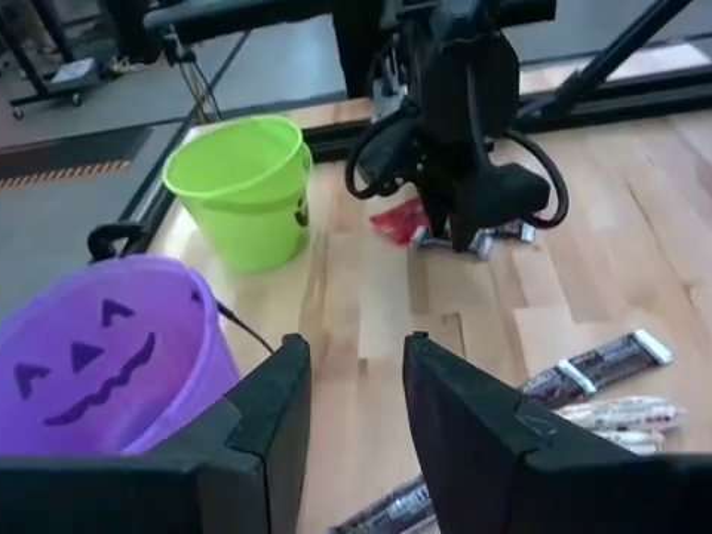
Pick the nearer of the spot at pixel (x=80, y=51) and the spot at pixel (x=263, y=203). the spot at pixel (x=263, y=203)
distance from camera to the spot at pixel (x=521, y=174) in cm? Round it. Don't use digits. thirty-six centimetres
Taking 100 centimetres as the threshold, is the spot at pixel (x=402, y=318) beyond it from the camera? no
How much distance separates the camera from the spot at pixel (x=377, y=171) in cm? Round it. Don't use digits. thirty-eight centimetres
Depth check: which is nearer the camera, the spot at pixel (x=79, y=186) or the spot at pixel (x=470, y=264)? the spot at pixel (x=470, y=264)
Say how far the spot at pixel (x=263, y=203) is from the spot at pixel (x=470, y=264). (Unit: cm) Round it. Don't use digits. twenty centimetres
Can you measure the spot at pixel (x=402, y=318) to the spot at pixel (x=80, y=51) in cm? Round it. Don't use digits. five hundred twelve centimetres
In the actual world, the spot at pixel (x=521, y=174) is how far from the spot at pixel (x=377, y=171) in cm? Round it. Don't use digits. eleven centimetres
